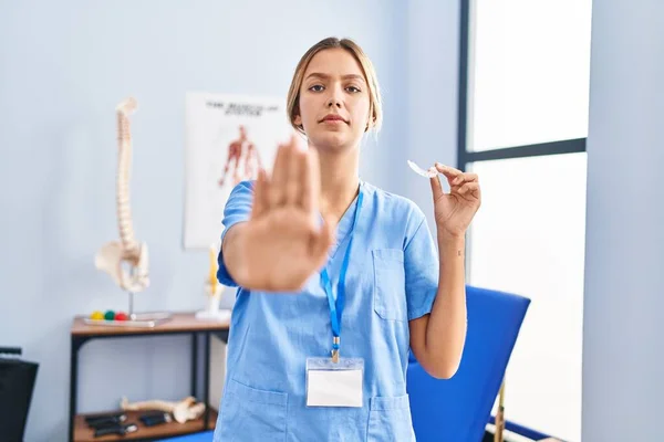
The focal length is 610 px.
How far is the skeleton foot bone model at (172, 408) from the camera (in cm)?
260.2
